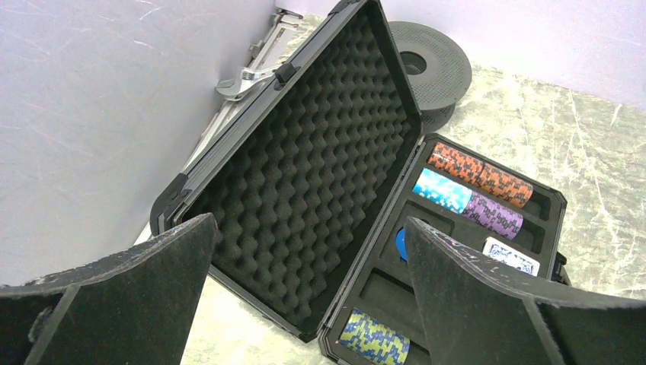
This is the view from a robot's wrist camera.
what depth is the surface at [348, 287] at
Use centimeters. 37.2 centimeters
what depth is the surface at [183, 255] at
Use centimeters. 11.5 centimeters
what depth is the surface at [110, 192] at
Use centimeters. 39.9 centimeters
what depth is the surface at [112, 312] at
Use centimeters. 7.7 centimeters
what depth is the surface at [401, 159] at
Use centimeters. 45.5 centimeters
